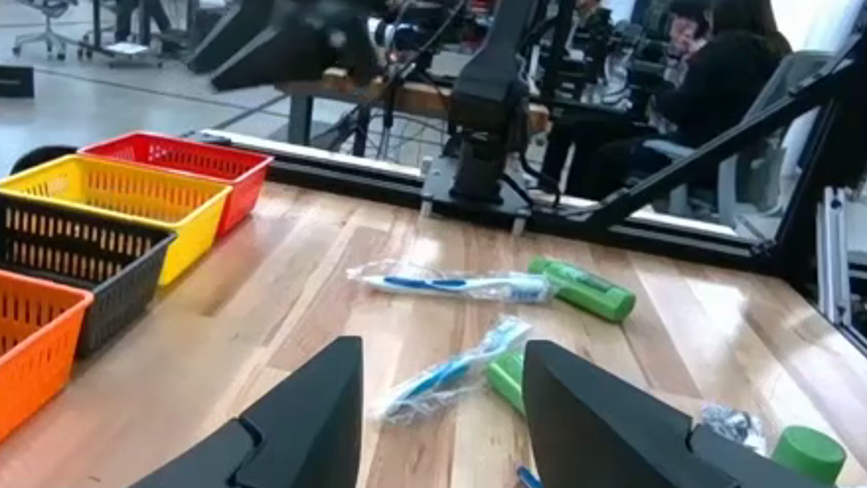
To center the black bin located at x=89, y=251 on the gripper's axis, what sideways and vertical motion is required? 23 centimetres left, then 9 centimetres down
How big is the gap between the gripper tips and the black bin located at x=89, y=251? 43 centimetres
